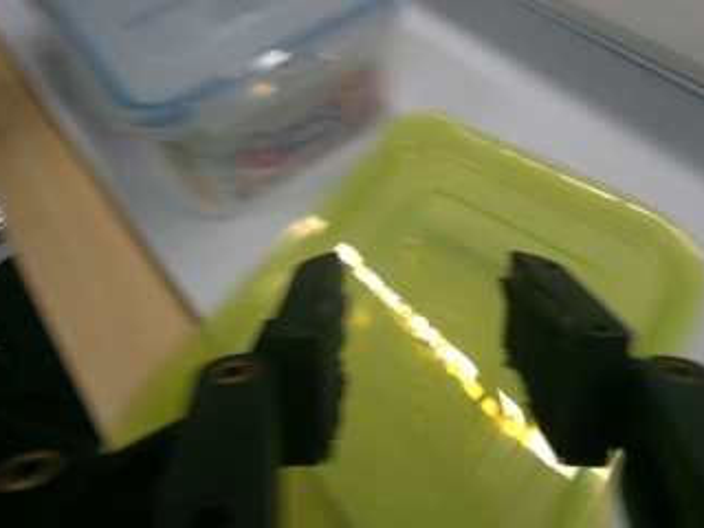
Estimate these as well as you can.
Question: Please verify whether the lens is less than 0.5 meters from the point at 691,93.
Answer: Yes

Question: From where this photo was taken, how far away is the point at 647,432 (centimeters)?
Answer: 6.0

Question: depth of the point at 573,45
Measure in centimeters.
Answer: 25.5

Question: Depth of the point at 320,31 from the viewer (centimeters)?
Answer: 17.7

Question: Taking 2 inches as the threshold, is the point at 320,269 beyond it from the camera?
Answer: Yes

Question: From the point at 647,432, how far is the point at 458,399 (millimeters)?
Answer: 112

